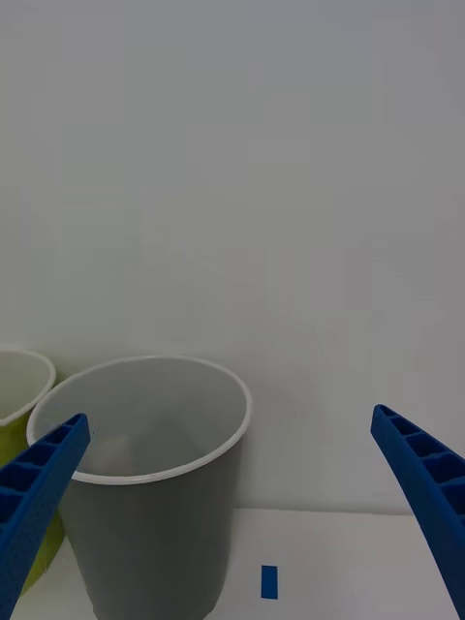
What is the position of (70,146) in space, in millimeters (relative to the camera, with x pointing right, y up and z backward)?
(-162, 170, -387)

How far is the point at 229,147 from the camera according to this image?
1.236ft

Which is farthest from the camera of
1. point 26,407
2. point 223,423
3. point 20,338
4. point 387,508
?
point 387,508

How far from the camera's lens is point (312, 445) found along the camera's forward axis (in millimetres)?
496

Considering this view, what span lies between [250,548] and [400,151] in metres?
0.48

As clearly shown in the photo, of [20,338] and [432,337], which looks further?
[20,338]

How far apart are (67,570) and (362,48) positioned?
2.071 ft

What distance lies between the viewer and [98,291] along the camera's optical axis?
43.9 cm

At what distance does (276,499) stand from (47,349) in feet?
1.21

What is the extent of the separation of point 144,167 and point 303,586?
0.49m

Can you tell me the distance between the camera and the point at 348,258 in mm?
407

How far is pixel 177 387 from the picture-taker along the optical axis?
45.7 cm

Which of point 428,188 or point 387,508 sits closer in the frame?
point 428,188

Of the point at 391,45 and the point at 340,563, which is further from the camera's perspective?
the point at 340,563

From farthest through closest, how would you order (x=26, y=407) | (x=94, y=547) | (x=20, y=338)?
(x=20, y=338) > (x=26, y=407) > (x=94, y=547)

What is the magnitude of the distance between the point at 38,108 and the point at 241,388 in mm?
350

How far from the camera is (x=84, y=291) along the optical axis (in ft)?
1.44

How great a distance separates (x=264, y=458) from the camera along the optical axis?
50.9 centimetres

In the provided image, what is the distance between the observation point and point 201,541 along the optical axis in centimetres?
34.2

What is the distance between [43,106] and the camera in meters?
0.38

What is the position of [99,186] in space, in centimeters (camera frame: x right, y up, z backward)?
(-13.5, 13.2, -39.6)

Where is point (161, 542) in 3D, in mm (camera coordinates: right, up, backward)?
(-56, -192, -315)

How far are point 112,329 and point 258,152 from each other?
0.845 feet
